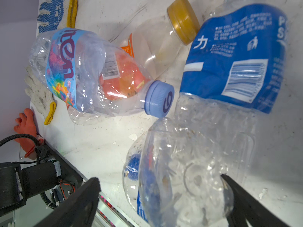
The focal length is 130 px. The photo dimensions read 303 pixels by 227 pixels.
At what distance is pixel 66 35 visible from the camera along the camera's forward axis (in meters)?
0.149

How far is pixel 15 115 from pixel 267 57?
70.6cm

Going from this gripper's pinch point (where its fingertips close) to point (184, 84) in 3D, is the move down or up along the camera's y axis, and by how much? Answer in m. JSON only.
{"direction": "up", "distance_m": 0.072}

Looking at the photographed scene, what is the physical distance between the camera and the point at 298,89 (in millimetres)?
107

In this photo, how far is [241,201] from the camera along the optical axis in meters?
0.069

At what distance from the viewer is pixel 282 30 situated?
81 millimetres

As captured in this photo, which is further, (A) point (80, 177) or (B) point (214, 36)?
(A) point (80, 177)

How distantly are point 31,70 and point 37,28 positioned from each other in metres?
0.132

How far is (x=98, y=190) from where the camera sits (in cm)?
9.8

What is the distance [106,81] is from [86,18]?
231mm

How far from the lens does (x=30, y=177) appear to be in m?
0.283

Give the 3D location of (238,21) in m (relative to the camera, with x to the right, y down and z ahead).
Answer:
(0.068, -0.066, 0.093)

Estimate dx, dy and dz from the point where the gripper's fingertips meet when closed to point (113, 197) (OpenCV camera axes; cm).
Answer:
(-7.3, 9.5, 14.5)

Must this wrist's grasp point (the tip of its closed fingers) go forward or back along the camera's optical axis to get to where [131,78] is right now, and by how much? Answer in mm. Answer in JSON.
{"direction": "forward", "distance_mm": 47}

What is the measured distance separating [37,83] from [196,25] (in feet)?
1.647

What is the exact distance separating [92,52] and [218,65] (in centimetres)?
12.9

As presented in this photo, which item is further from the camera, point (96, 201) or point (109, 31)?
point (109, 31)

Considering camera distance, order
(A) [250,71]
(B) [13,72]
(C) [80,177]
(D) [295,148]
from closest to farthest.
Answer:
1. (A) [250,71]
2. (D) [295,148]
3. (C) [80,177]
4. (B) [13,72]

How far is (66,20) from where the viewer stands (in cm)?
30.9

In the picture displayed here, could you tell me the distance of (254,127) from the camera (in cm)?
12.5

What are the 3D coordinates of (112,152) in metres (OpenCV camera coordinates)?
(-0.071, 0.066, 0.241)

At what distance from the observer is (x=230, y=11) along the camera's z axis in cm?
10.0

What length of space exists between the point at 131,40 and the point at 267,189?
0.701ft

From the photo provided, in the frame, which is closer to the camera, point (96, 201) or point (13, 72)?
point (96, 201)

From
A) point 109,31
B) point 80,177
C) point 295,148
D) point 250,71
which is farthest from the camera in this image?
point 80,177

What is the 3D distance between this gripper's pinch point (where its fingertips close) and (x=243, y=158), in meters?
0.099

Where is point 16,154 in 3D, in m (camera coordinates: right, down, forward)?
(-0.534, 0.153, 0.541)
